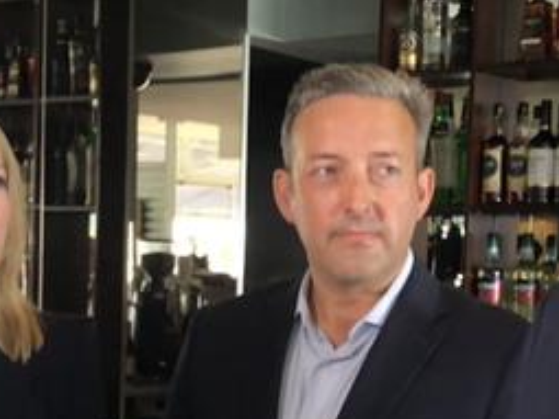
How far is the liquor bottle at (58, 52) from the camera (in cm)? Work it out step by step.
Edges: (60, 19), (60, 95)
Actual span: about 28.3 cm
Span in pixels = 95 - 19 = 76 px
Focal length: about 1230 px
Distance from the camera = focal length * actual span / span in pixels = 1230 * 28.3 / 76 = 458.0 cm
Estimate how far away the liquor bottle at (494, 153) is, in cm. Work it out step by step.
Edges: (496, 102), (492, 203)
Actual span: about 33.1 cm
Span in pixels = sqrt((496 - 492)^2 + (203 - 102)^2) = 101 px
Distance from the camera = focal length * actual span / span in pixels = 1230 * 33.1 / 101 = 403.1 cm
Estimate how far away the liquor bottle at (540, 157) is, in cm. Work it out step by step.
Edges: (542, 99), (541, 203)
Actual span: about 33.1 cm
Span in pixels = sqrt((542 - 541)^2 + (203 - 99)^2) = 104 px
Distance from the camera = focal length * actual span / span in pixels = 1230 * 33.1 / 104 = 391.5 cm
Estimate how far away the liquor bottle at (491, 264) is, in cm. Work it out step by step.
Edges: (495, 232), (487, 302)
Actual span: about 23.4 cm
Span in pixels = sqrt((495 - 487)^2 + (302 - 232)^2) = 70 px
Distance from the camera = focal length * actual span / span in pixels = 1230 * 23.4 / 70 = 411.2 cm
